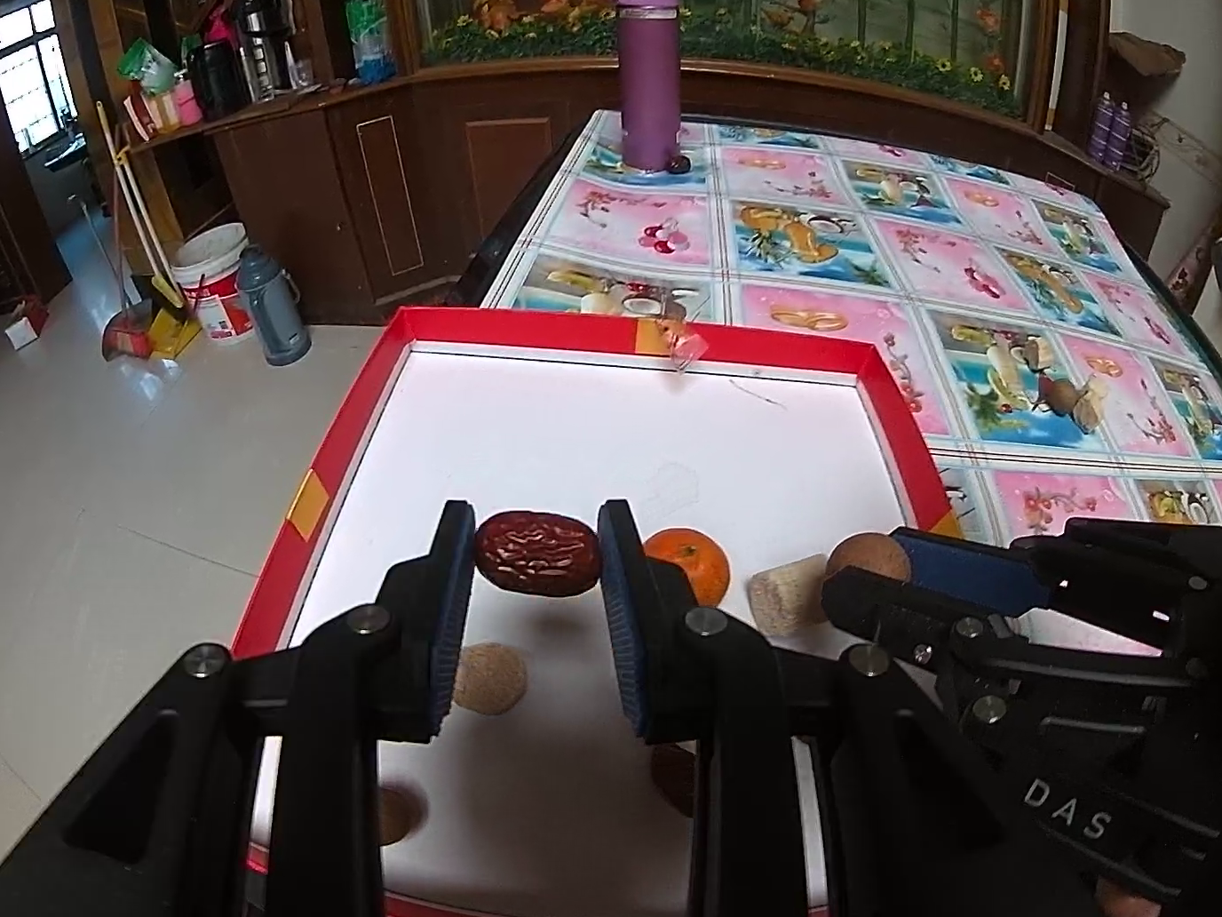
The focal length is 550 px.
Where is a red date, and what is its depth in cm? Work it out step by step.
Location: (535, 554)
Edges: (532, 595), (542, 511)
Apparent span = sqrt((542 - 532)**2 + (595 - 511)**2) = 85 px
Real span ~ 1.8 cm
Distance = focal length * real span / apparent span = 550 * 1.8 / 85 = 11.6 cm
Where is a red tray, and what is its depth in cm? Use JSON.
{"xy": [632, 331], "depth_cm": 27.0}
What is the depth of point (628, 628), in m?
0.080
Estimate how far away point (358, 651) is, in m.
0.069
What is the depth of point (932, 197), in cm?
45.8
